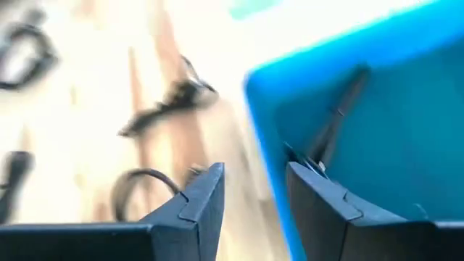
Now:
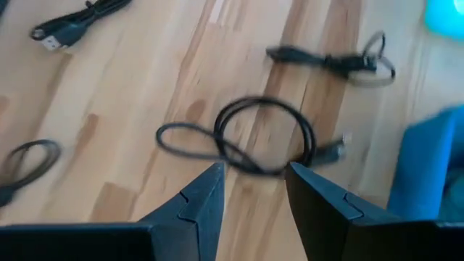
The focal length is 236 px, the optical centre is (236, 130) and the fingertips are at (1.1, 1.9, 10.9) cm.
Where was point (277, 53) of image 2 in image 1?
[130, 128]
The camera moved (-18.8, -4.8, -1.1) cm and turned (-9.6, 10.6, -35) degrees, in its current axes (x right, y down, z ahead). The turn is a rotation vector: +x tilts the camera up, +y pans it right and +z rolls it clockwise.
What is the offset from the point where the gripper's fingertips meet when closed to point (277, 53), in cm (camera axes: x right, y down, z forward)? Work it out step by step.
Same point in image 1: (130, 128)
Lens distortion: small
Corrected for the turn = (130, 128) rotated by (9.6, -10.6, 35) degrees = (106, 4)
Disparity in x = 106 - 277 = -171 px
Pixels from centre = 106 - 236 = -130 px
Depth = (focal length * move right - pixels from centre * move ahead) / disparity = (236 * (-18.8) - (-130) * (-1.1)) / (-171) = (-4436.8 - 143) / (-171) = -4579.8 / (-171) = 26.8 cm
Right of the camera ~ 4.7 cm
Down from the camera ~ -8.9 cm
Offset = (right, down, depth) - fingertips = (4.7, -8.9, 26.8) - (1.1, 1.9, 10.9) = (3.6, -10.8, 15.9) cm
Between the fingers? no
